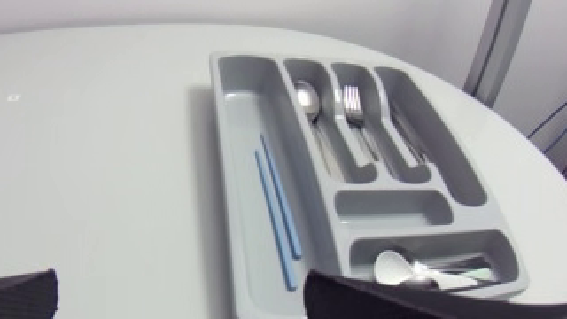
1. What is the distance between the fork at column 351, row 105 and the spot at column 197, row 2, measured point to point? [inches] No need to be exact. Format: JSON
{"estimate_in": 15}
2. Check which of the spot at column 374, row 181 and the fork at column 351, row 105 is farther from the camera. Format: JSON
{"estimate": "fork at column 351, row 105"}
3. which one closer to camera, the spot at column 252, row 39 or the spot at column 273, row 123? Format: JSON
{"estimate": "spot at column 273, row 123"}
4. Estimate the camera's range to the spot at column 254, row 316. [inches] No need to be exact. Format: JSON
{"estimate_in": 10}
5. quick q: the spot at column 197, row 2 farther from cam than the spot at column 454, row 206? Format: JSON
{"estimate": true}
